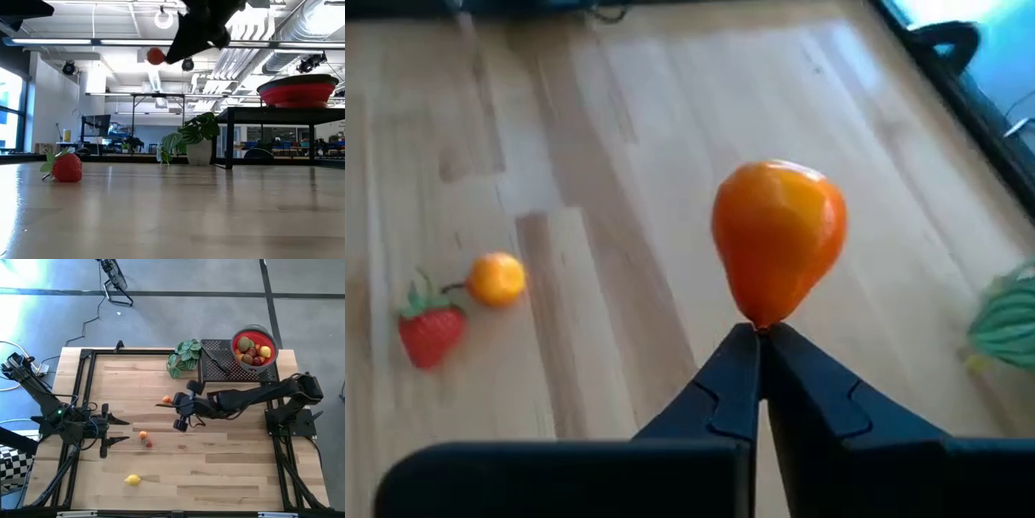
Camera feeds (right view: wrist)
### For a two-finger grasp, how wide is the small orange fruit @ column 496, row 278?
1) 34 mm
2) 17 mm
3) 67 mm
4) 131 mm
1

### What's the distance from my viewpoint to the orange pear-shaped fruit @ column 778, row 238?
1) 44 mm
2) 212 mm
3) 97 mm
3

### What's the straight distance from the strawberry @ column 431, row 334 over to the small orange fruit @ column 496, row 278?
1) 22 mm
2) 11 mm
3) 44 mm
3

